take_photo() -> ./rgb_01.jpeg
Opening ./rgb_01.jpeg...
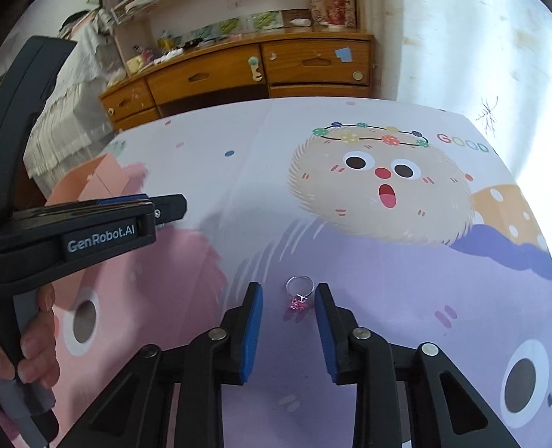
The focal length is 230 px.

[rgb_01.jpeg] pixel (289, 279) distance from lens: 123mm
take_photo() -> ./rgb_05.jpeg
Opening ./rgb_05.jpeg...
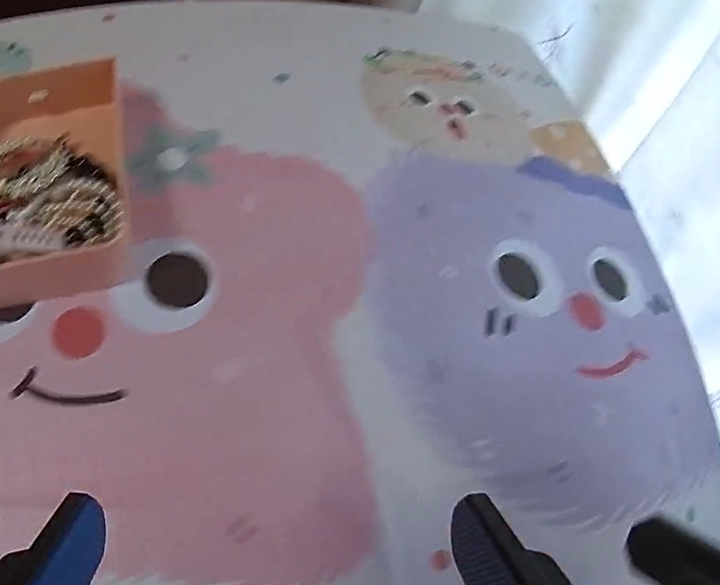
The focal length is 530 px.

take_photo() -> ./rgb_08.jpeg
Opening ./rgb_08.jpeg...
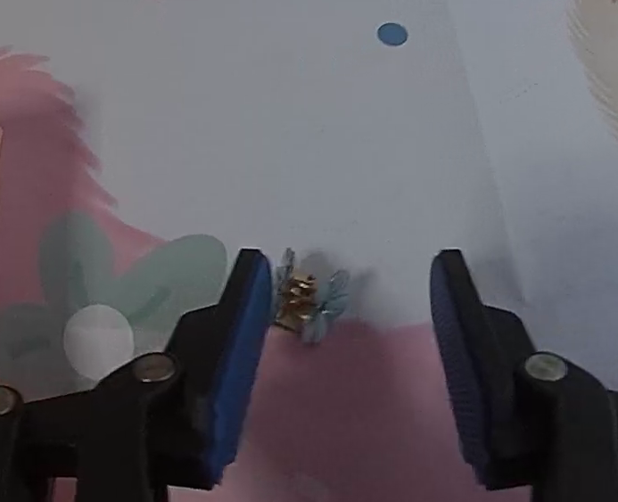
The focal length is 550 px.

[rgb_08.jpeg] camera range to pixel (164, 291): 153mm
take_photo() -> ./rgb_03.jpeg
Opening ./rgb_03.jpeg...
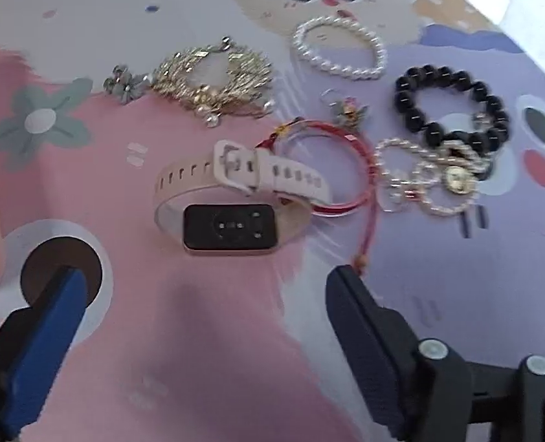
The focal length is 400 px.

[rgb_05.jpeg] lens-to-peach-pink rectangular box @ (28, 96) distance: 341mm
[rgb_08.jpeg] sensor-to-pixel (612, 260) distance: 153mm
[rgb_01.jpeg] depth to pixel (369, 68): 557mm
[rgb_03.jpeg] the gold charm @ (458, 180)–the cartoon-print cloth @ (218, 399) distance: 183mm
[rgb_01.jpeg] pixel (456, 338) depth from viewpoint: 83mm
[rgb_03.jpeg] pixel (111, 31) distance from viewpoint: 263mm
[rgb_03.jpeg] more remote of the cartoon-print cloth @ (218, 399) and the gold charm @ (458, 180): the gold charm
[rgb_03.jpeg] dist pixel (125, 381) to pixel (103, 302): 39mm
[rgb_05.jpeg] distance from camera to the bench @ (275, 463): 287mm
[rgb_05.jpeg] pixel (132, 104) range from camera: 396mm
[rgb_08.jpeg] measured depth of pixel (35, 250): 156mm
